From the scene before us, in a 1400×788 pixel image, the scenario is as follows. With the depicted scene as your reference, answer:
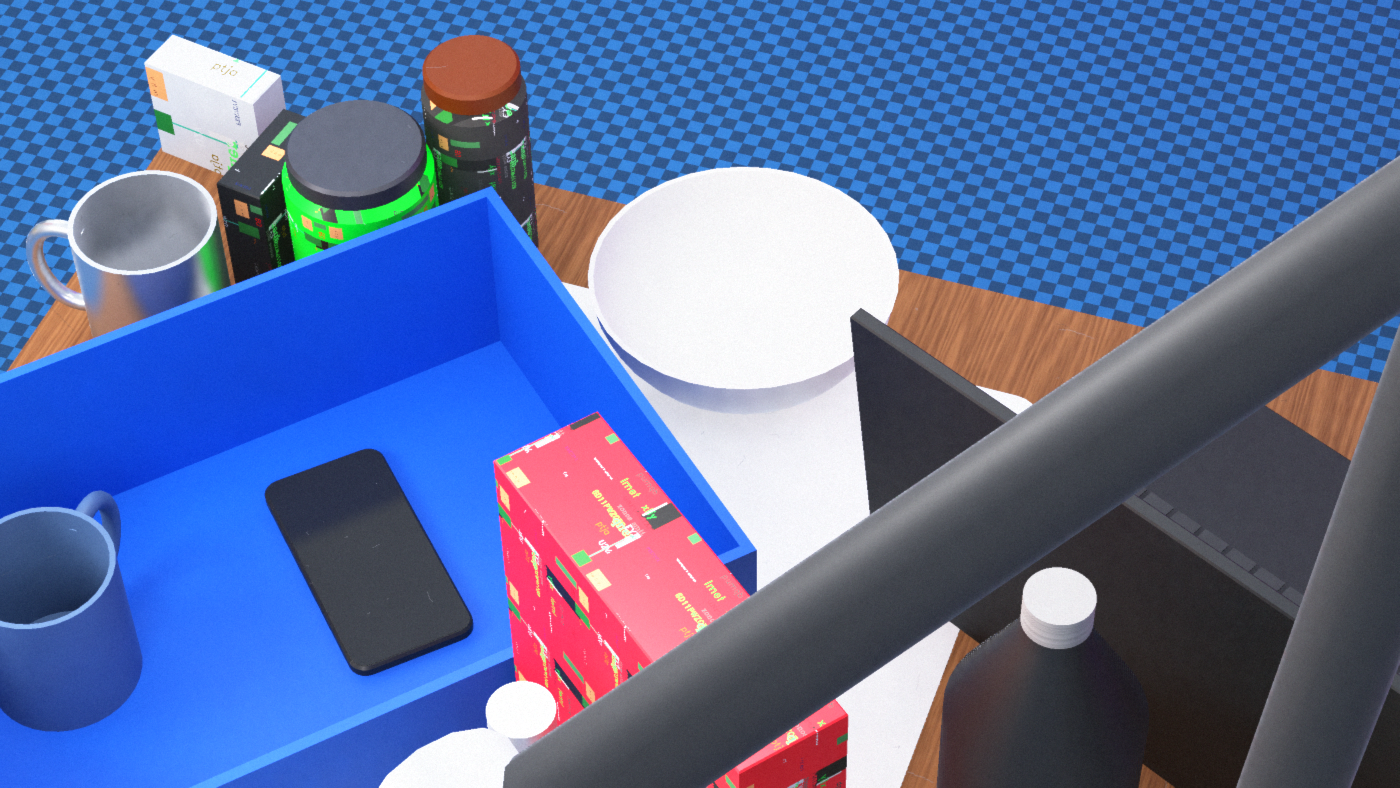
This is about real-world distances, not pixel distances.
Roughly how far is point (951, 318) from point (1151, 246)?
3.067 feet

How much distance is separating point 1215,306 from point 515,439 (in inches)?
31.98

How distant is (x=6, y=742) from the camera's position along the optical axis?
1533 mm

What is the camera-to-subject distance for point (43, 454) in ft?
5.237

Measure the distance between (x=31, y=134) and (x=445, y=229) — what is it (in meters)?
1.224

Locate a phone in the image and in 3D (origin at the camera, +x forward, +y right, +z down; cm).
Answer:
(368, 562), at (160.0, -18.0, 9.2)

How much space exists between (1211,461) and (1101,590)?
242 millimetres

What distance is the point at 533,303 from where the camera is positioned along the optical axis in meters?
1.630

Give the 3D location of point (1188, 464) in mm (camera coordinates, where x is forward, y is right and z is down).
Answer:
(1637, 272, 39)

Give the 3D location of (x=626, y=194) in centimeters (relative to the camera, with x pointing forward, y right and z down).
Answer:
(268.4, -6.7, -18.2)

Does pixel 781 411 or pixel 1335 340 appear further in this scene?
pixel 781 411

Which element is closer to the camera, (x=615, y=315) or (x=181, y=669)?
(x=181, y=669)

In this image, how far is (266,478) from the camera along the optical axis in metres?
1.653

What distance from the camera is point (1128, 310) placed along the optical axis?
257.6 cm

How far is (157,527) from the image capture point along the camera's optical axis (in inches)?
64.16

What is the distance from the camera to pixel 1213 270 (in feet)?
8.554

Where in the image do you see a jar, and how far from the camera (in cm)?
[480,124], 165.7 cm

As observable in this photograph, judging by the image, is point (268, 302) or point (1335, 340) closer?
point (1335, 340)

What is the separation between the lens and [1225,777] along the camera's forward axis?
145.4 cm
